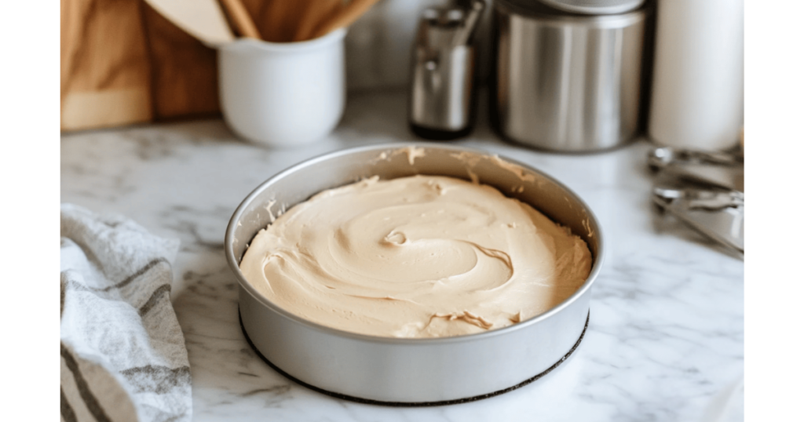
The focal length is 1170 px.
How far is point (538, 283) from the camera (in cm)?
78.7
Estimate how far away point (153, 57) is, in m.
1.03
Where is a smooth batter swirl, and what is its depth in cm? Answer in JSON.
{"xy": [416, 258], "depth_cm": 80.8}
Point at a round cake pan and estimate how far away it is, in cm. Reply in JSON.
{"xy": [411, 356], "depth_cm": 69.7}
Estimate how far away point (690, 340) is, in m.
0.79
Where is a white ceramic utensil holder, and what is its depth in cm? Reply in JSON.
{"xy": [283, 89], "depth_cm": 97.6}
